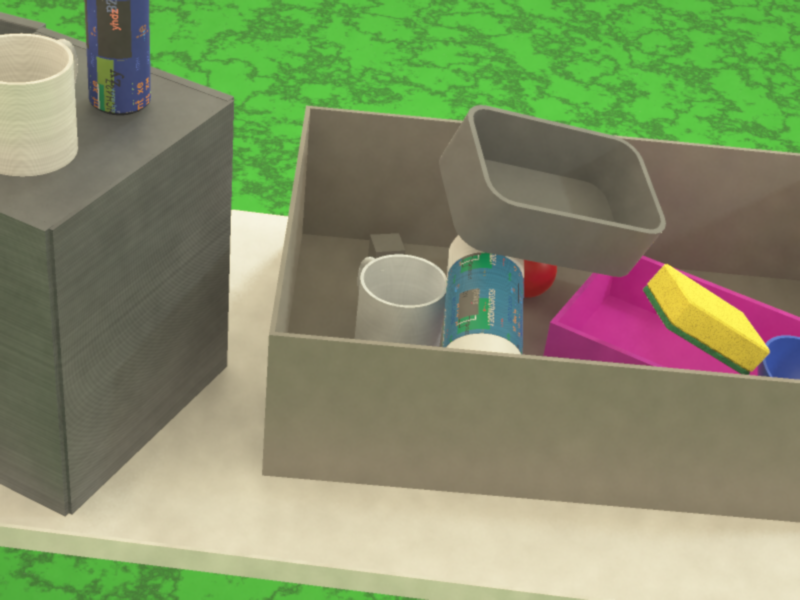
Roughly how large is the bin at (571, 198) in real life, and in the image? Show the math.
Physical size ≈ 23.1 cm
Opposite edges: (440, 168), (664, 221)
Size in the image = √((664 - 440)² + (221 - 168)²) = 230 px
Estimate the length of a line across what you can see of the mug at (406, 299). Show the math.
Physical size ≈ 8.5 cm
Opposite edges: (359, 295), (444, 303)
Size in the image = √((444 - 359)² + (303 - 295)²) = 85 px
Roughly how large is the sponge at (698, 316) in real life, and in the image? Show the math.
Physical size ≈ 12.8 cm
Opposite edges: (648, 284), (763, 358)
Size in the image = √((763 - 648)² + (358 - 284)²) = 137 px
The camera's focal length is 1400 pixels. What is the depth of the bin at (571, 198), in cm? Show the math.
Distance = focal length × physical size / size in the image = 1400 × 23.1 / 230 = 140.6 cm
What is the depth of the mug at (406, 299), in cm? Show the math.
Distance = focal length × physical size / size in the image = 1400 × 8.5 / 85 = 140.0 cm
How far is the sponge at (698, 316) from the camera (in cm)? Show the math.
Distance = focal length × physical size / size in the image = 1400 × 12.8 / 137 = 130.8 cm
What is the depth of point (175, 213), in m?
1.223
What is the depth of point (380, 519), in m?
1.283
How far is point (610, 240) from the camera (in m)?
1.378
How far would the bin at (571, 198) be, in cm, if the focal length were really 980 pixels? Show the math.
Distance = focal length × physical size / size in the image = 980 × 23.1 / 230 = 98.4 cm
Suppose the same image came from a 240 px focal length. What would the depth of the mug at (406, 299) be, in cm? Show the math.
Distance = focal length × physical size / size in the image = 240 × 8.5 / 85 = 24.0 cm
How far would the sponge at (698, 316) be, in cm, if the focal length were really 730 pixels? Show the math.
Distance = focal length × physical size / size in the image = 730 × 12.8 / 137 = 68.2 cm
